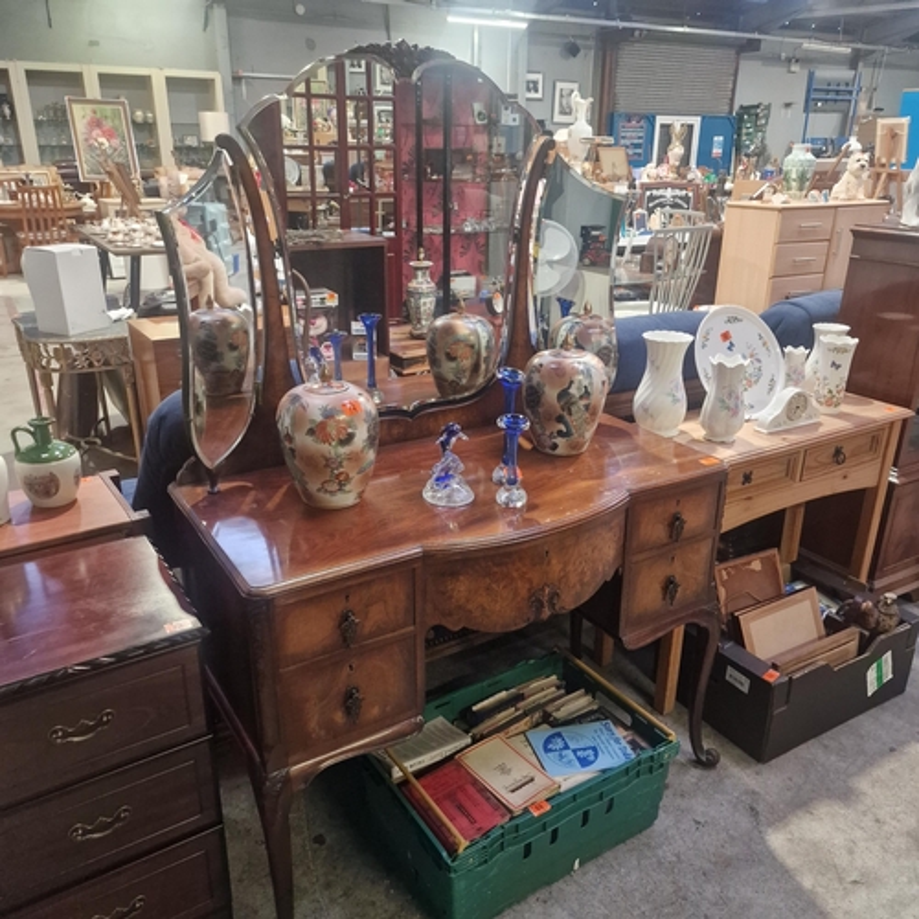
Give me the range from the camera to the decorative plate near <748, 348>. -> 299 centimeters
From the camera's viewpoint, is the white ceramic vase near <662, 383> closer in than the cardboard box near <67, 287>? -> yes
Depth of point <256, 636> from the viewer? -> 202 centimeters
Camera-to-point <859, 625> range? -> 293 centimeters
camera to point <381, 769> distance pls -> 240 centimeters
How far is the white ceramic vase near <662, 383> from the cardboard box near <67, 287>? -> 211 centimeters
Given 400 centimeters, is point <548, 513> nearer the camera than that? -> yes
From the decorative plate near <748, 348>, how far is point <548, 513>? -> 100 centimeters
